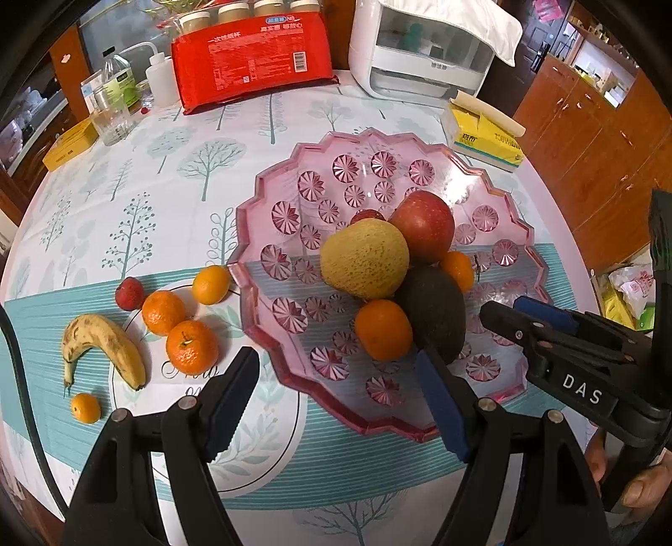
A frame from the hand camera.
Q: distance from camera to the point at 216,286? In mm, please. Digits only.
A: 200
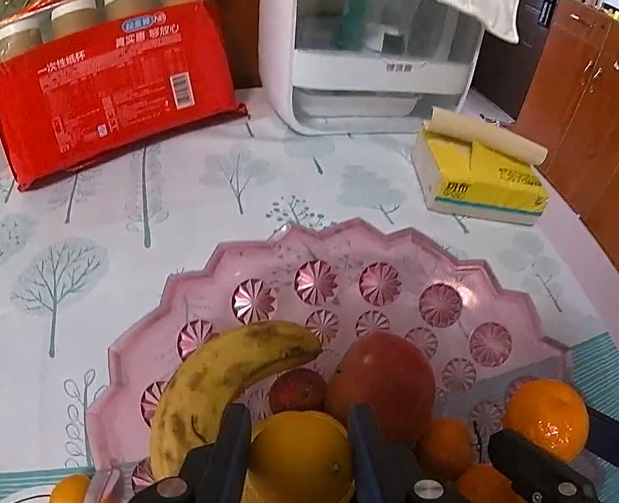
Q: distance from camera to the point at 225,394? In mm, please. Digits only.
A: 179
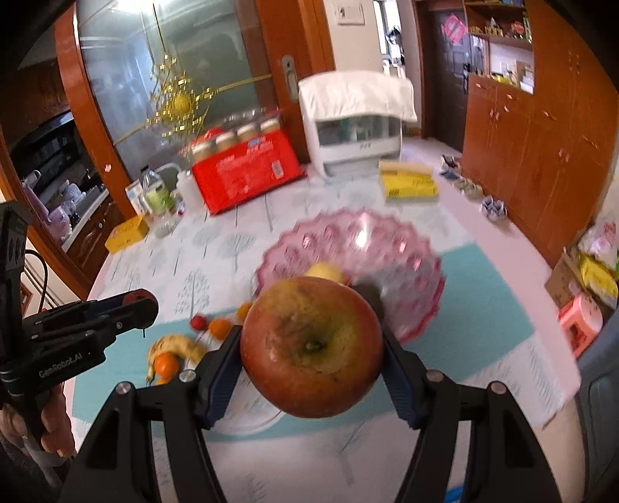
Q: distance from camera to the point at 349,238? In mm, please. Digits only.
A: 423
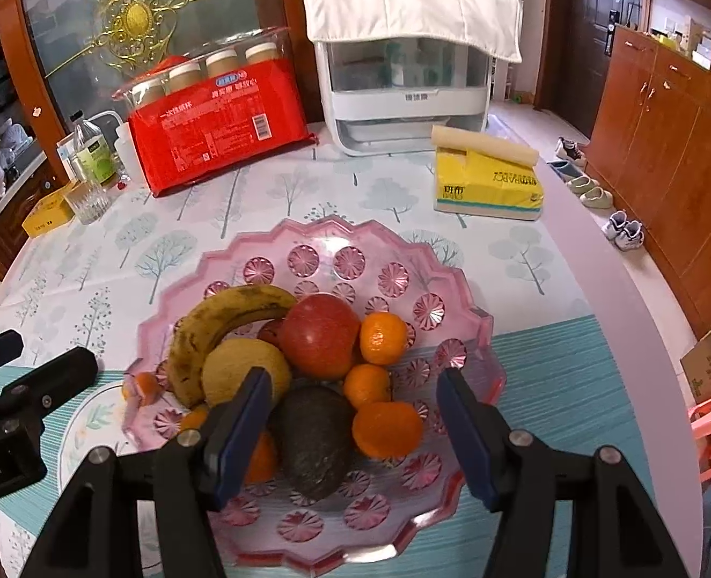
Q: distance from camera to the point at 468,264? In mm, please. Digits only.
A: 335
